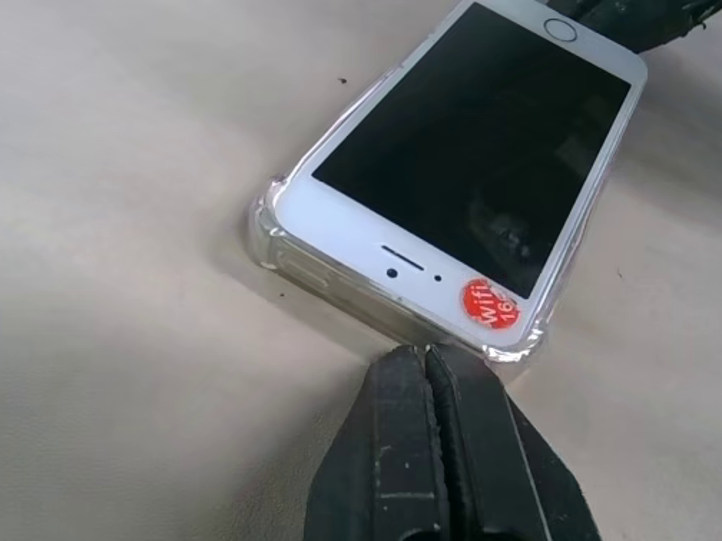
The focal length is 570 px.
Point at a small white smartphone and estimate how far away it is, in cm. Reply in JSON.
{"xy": [434, 212], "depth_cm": 11.5}
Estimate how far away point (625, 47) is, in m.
0.16
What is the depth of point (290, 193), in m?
0.11
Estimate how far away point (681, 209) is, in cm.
15.1
